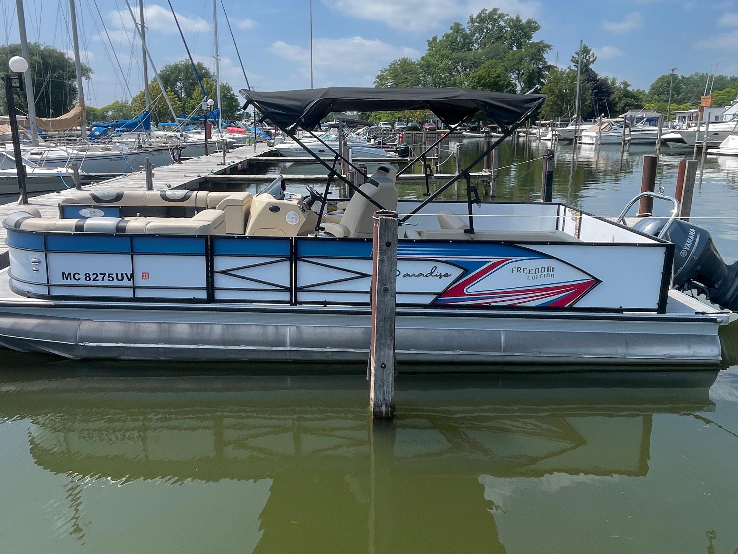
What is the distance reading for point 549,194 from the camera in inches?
369

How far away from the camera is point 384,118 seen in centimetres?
7196

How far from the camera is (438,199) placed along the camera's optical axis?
10.1 m

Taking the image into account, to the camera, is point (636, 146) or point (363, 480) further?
point (636, 146)

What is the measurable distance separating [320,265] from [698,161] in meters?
37.8

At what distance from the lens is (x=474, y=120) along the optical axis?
6927mm

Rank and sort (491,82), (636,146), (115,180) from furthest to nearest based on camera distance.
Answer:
1. (491,82)
2. (636,146)
3. (115,180)

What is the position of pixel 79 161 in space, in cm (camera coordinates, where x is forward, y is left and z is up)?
(1769, 944, 378)

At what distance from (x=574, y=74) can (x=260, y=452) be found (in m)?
78.8

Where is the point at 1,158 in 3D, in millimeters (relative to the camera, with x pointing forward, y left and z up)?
(16284, 11162, 3584)

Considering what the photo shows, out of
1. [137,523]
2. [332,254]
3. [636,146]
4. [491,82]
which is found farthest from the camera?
[491,82]

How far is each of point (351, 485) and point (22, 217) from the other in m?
4.38

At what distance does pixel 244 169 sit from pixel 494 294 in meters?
18.1

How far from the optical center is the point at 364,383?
6.23m

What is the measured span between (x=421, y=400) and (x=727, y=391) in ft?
11.0

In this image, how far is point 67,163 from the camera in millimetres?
17518

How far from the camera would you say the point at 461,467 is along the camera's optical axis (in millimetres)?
4955

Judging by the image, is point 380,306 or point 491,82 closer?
point 380,306

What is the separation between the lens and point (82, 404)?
575 cm

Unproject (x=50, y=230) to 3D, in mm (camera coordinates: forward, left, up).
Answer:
(5707, 3328, 492)

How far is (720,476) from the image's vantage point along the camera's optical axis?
501 cm

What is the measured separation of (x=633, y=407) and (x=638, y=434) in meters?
0.48
